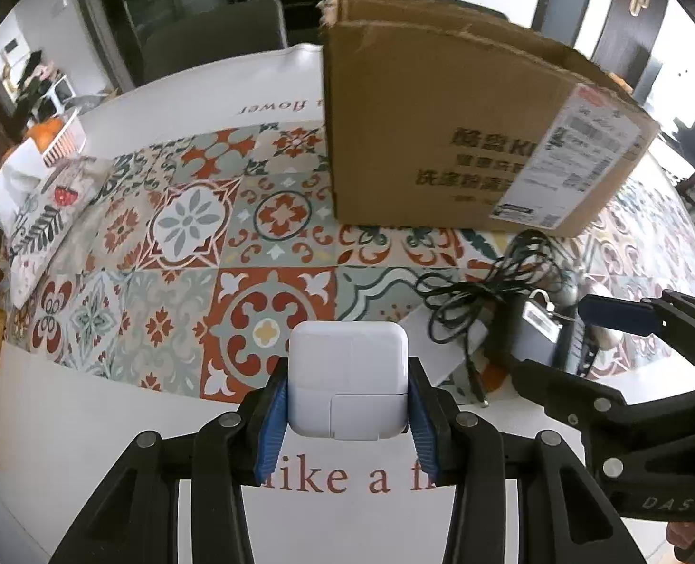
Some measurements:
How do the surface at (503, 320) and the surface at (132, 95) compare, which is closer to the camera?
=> surface at (503, 320)
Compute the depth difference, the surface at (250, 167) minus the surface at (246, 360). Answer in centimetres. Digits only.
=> 8.0
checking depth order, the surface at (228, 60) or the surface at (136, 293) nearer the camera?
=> surface at (136, 293)
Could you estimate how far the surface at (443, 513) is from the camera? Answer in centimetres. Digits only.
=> 13.8
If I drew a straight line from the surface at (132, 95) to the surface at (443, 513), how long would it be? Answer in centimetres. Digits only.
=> 82.7
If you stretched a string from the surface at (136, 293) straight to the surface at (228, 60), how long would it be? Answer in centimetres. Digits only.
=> 50.5
